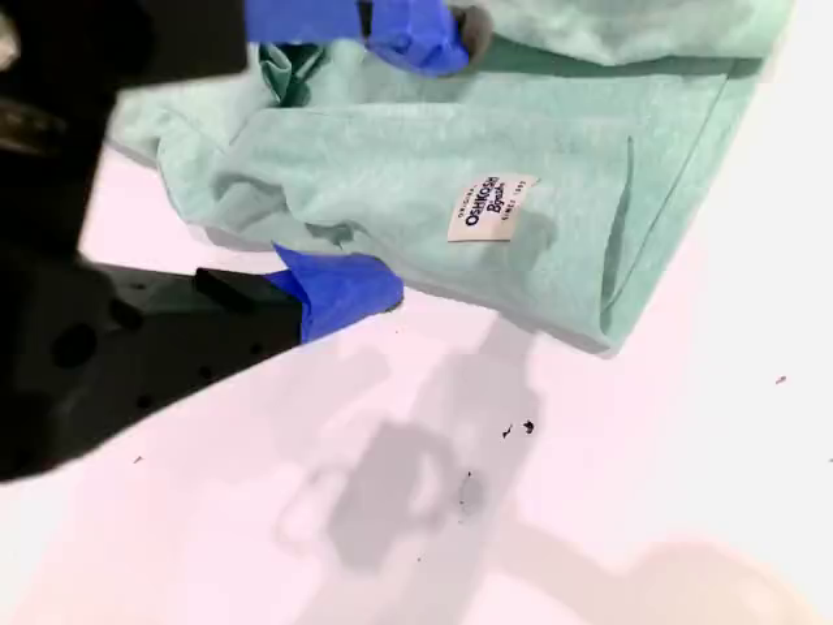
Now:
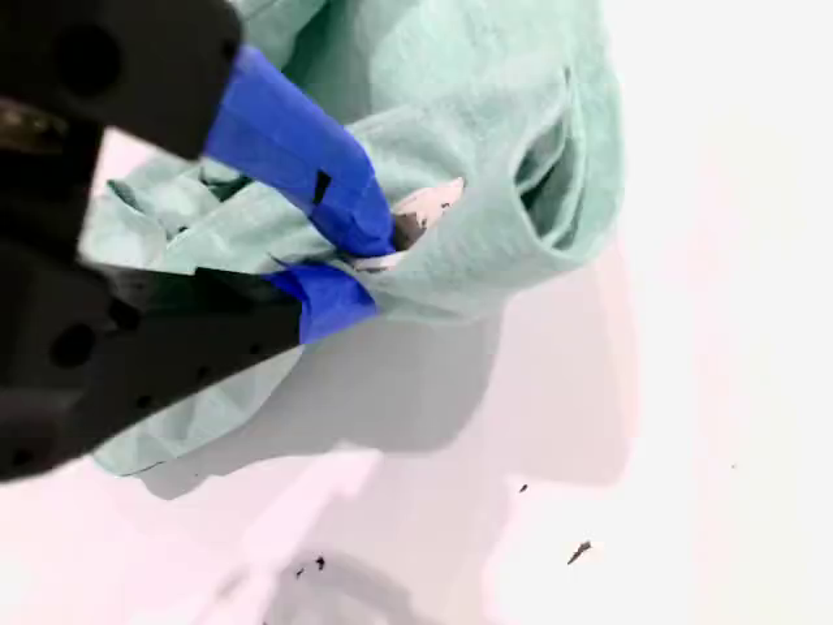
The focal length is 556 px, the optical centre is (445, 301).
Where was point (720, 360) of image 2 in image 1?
out of view
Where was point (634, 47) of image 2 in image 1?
out of view
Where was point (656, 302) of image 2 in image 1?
out of view
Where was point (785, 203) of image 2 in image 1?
out of view
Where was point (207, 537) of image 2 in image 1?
[404, 414]
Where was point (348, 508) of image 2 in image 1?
[555, 409]
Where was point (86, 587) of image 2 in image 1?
[287, 442]
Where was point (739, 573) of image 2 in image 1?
out of view
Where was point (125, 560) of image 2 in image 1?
[324, 424]
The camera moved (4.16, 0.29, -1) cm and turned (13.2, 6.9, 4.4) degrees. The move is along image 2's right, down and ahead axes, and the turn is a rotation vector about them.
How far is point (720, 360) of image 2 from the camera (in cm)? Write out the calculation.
Same point in image 1: out of view, so can't triangulate
Depth by eye ~ 12.3 cm
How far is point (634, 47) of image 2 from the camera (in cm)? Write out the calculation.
Same point in image 1: out of view, so can't triangulate
Depth by eye ~ 15.3 cm
